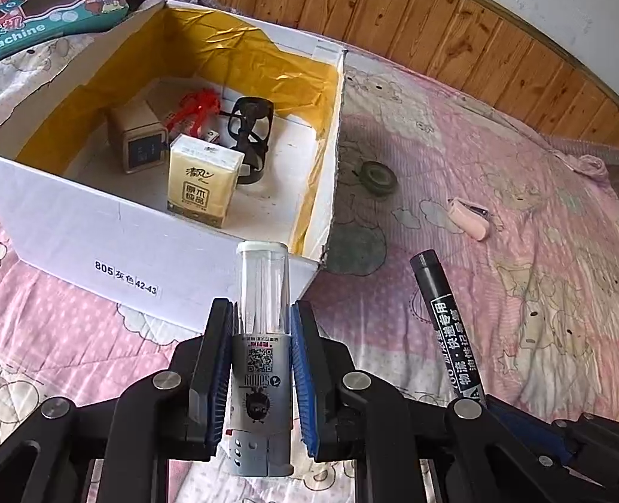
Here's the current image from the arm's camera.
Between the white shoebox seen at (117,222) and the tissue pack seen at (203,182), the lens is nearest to the white shoebox.
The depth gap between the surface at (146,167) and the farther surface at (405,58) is 31.5 centimeters.
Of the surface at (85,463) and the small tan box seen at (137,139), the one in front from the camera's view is the surface at (85,463).
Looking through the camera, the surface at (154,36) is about 34.3 centimeters away.
